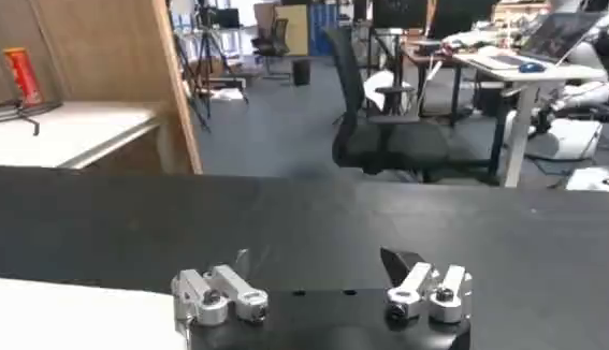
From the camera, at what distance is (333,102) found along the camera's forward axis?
440.2 cm

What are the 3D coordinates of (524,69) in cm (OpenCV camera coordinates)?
(85.7, -41.1, 135.7)

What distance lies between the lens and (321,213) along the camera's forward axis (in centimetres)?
53.2

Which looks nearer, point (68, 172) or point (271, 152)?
point (68, 172)

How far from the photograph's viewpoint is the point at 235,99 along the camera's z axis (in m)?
4.78

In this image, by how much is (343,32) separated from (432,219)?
145.0cm

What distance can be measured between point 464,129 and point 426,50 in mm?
1215

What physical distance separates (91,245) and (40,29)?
1.40m

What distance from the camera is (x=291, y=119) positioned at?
383.6 cm

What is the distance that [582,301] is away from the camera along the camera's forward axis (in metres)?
0.35

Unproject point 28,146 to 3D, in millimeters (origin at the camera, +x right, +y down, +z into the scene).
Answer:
(-738, -76, 915)

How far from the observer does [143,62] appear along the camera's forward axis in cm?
141.6

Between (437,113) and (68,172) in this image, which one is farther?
(437,113)

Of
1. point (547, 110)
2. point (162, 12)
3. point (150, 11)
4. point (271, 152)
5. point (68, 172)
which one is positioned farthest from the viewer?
point (271, 152)

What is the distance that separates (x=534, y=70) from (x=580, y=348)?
134.2cm

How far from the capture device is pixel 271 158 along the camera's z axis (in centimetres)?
289.3

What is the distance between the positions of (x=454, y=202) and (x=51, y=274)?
56.6 centimetres

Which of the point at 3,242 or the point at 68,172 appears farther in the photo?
the point at 68,172

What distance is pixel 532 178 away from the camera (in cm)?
223.8

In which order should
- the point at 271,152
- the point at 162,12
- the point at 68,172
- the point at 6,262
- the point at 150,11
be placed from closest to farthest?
the point at 6,262
the point at 68,172
the point at 162,12
the point at 150,11
the point at 271,152

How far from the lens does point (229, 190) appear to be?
61.6 centimetres

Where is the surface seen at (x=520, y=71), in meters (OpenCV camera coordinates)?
(0.847, -0.406, 1.367)

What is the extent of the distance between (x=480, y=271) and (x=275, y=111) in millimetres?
3915
